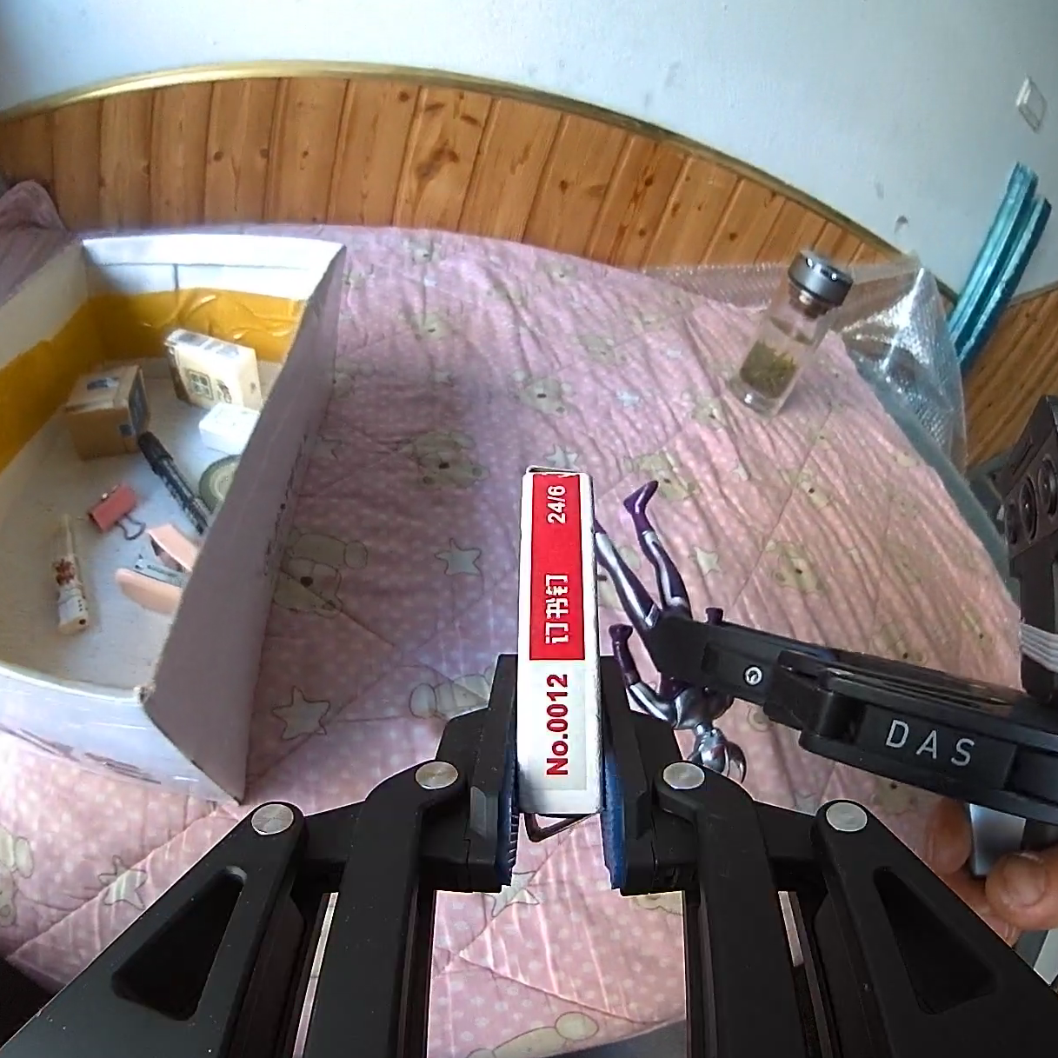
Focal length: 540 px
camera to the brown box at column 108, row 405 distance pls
9.6 in
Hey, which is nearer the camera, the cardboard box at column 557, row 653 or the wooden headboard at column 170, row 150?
The cardboard box
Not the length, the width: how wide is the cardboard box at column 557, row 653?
0.5 in
